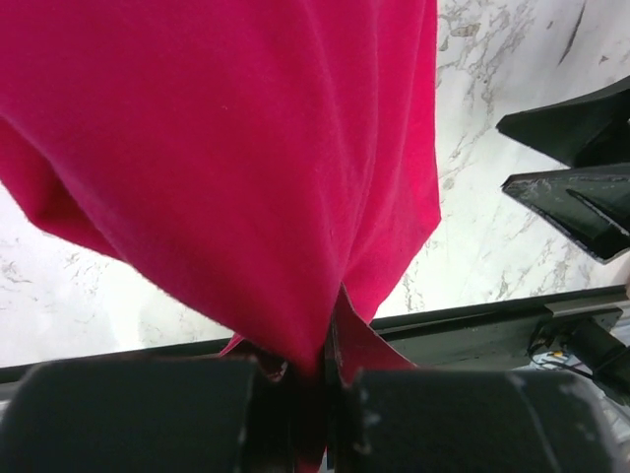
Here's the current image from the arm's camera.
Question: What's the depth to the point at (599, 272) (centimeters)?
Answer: 58 centimeters

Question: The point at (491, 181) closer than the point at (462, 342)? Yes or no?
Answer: yes

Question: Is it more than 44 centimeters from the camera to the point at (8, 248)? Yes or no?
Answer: no

